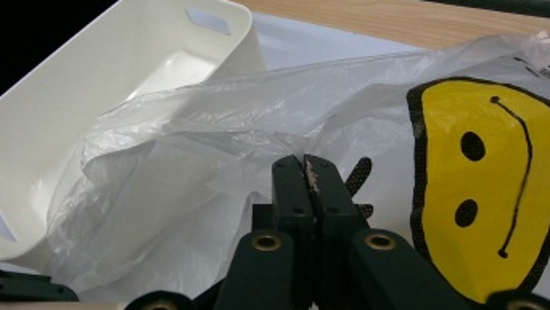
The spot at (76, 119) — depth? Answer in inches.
Its depth is about 15.7in.
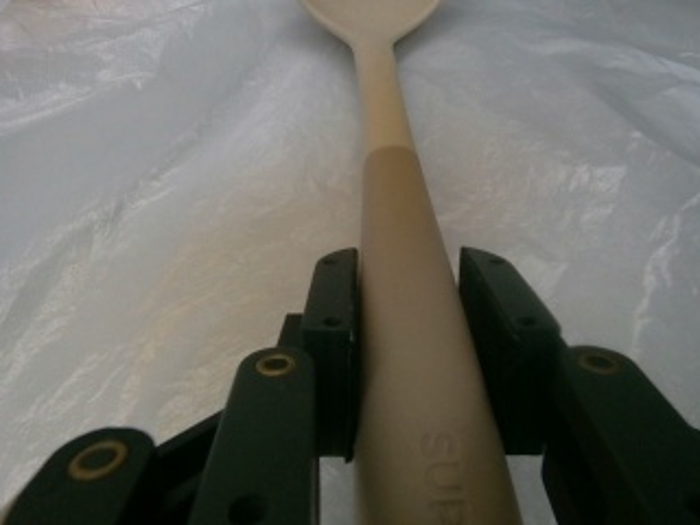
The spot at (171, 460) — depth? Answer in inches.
Its depth is about 2.6in.
